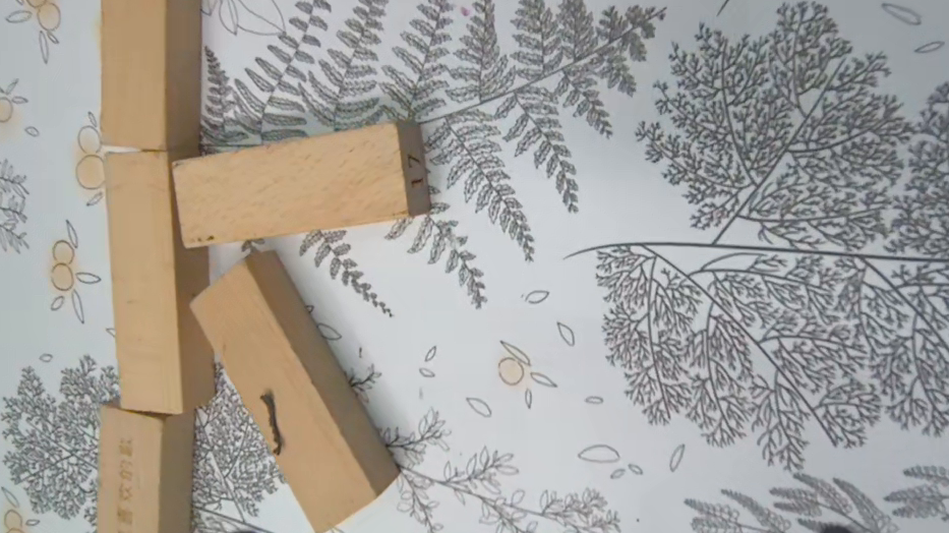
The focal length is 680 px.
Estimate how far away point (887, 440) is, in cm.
17.0
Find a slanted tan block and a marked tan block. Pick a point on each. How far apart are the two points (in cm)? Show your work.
Slanted tan block: at (157, 271), depth ≈ 21.0 cm
Marked tan block: at (292, 386), depth ≈ 20.0 cm
Difference in the image plane ≈ 5.4 cm
Depth difference = 21.0 - 20.0 = 1.0 cm
Distance = √(difference in the image plane² + depth difference²) = √(5.4² + 1.0²) = 5.5 cm
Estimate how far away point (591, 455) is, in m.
0.190
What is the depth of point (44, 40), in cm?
23.4
